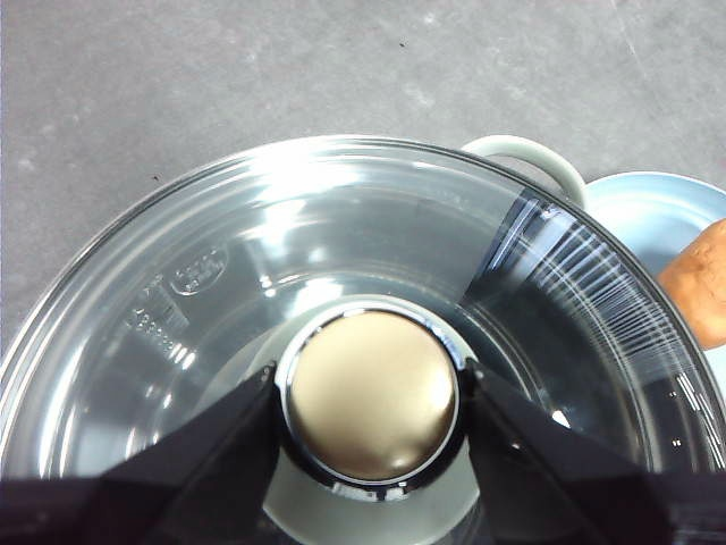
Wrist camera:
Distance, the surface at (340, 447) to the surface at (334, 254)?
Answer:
About 129 millimeters
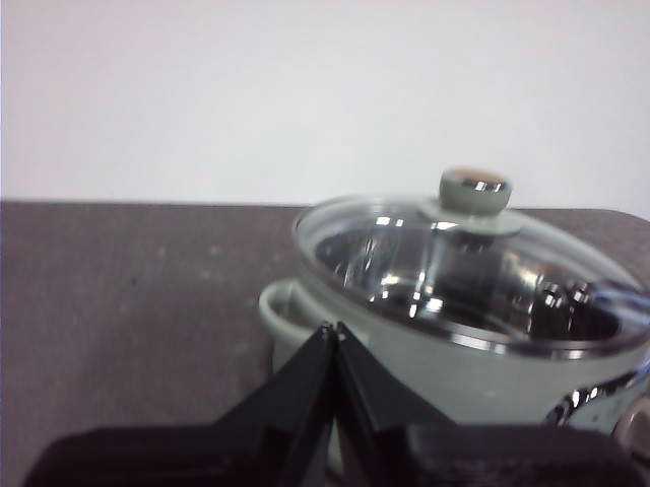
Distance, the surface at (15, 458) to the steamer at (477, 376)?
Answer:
About 281 millimeters
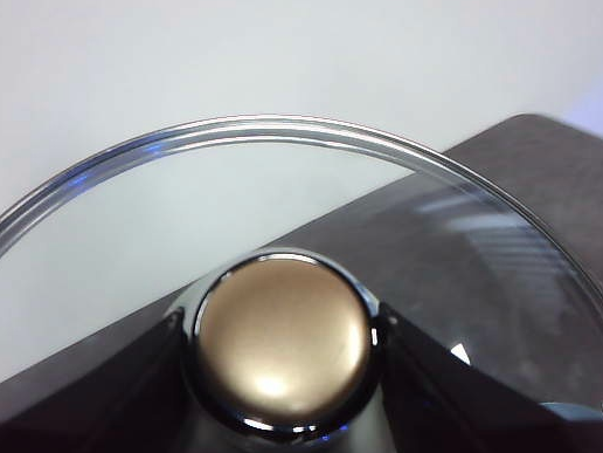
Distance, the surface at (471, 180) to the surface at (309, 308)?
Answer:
About 119 millimeters
